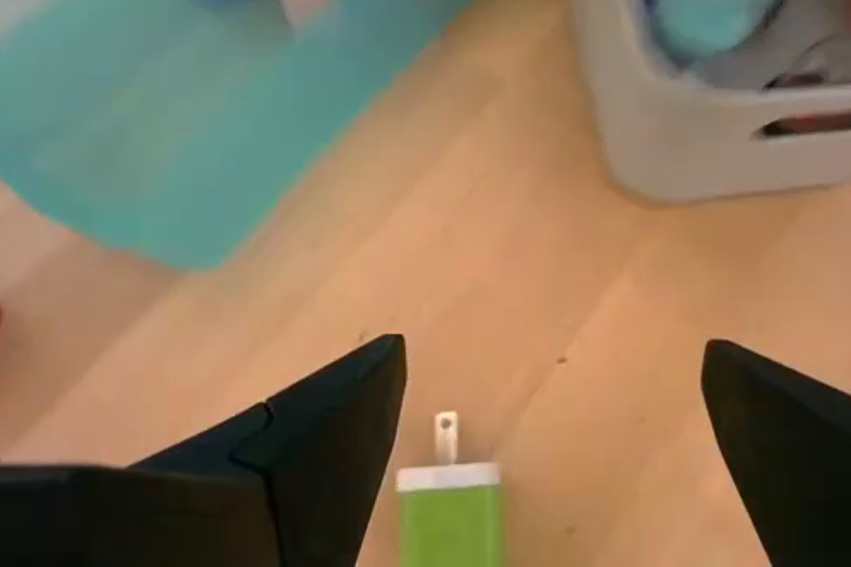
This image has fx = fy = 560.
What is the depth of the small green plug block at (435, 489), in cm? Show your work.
Actual size ≈ 3.2 cm
Endpoints: (396, 489), (500, 489)
Apparent size = 500 - 396 = 104 px
Distance from the camera = focal length · actual size / apparent size = 560 · 3.2 / 104 = 17.2 cm
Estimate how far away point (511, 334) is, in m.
0.218
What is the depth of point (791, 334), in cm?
22.1
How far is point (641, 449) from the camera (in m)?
0.203
